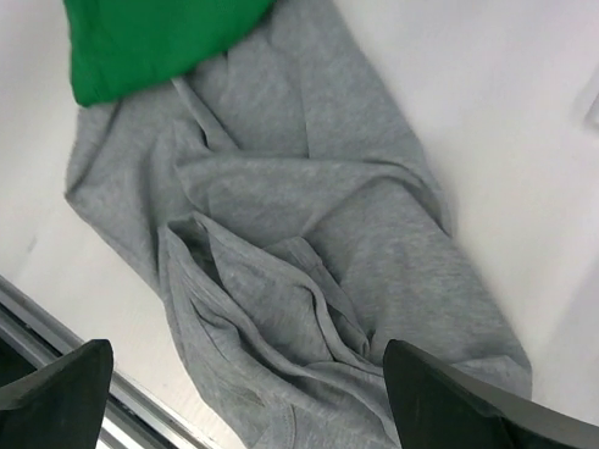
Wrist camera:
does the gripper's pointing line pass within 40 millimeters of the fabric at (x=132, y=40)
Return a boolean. false
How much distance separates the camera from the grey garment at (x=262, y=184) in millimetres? 335
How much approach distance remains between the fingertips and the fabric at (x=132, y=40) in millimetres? 293
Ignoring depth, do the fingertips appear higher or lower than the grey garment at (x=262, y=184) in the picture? lower
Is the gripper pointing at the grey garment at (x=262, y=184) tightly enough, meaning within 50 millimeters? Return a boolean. false
